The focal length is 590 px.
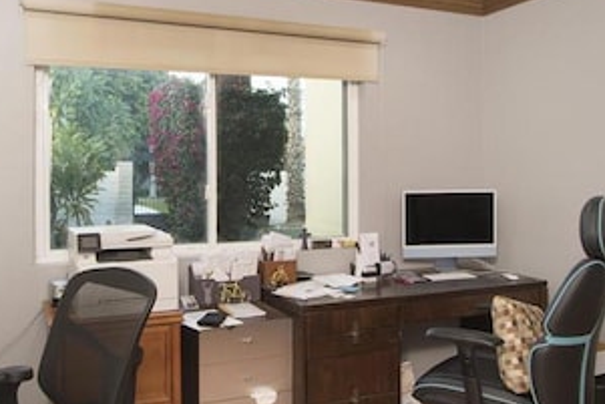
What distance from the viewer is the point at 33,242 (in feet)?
8.83

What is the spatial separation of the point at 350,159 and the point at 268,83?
67 cm

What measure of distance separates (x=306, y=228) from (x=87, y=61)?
1.56 metres

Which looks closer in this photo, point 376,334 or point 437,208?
point 376,334

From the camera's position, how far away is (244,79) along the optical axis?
327 cm

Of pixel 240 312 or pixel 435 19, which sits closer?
pixel 240 312

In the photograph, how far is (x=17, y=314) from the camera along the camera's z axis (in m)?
2.66

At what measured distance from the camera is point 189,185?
3157 millimetres

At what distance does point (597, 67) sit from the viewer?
3169 millimetres

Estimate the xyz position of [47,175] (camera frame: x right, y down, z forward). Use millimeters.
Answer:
(-1247, -129, 2760)

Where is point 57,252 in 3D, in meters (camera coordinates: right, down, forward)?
(-1.21, 0.24, 2.81)

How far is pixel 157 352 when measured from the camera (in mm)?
2516

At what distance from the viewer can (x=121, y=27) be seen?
2.80 m

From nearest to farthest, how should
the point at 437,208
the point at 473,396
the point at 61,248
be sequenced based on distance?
the point at 473,396 < the point at 61,248 < the point at 437,208

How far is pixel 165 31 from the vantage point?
2.91 m

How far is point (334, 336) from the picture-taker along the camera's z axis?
279 cm

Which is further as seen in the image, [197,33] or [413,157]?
[413,157]

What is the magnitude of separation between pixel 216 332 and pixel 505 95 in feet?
7.67

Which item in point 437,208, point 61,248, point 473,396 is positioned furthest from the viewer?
point 437,208

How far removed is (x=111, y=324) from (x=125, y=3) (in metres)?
1.74

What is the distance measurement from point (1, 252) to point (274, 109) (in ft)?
5.38

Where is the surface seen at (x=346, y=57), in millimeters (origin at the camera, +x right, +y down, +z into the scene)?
(242, -841, 3391)

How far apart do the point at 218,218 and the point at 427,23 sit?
1.79 metres
